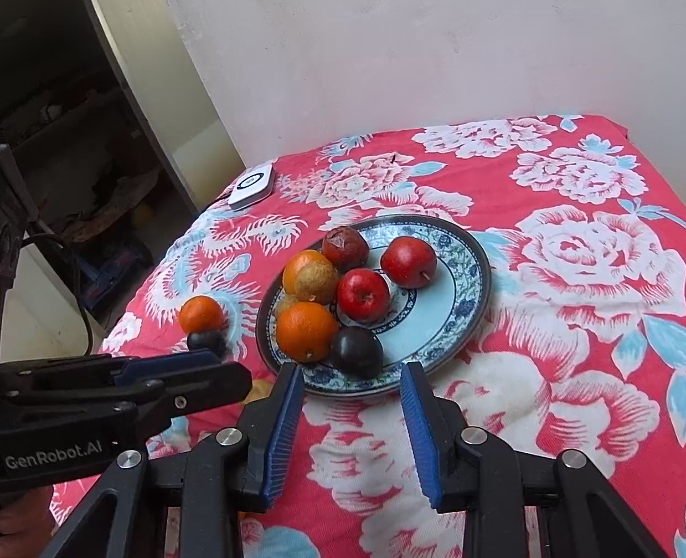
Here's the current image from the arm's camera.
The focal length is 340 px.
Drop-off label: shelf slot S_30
Now determine: pixel <188, 100> or pixel <358, 108>, which is farther from the camera? -> Pixel <188, 100>.
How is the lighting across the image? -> Bright on the table, dark at the upper left
depth check: the plum at pixel <356, 353> vs pixel <321, 70>, which is farther -> Pixel <321, 70>.
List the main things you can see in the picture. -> Gripper, plate, assorted round fruit, floral tablecloth, small white device, wall
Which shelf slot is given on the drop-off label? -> S_30
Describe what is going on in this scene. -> A black gripper with blue-lined fingers reaches toward a patterned plate of round fruit on a table. The table is covered by a red cloth with large white and pale blue flowers. A few more round items lie beside the plate, and a small white device sits near the back edge.
What's the length of the vector from the plum at pixel <356, 353> to pixel <321, 70>? Measure in cm. -> About 40.2 cm.
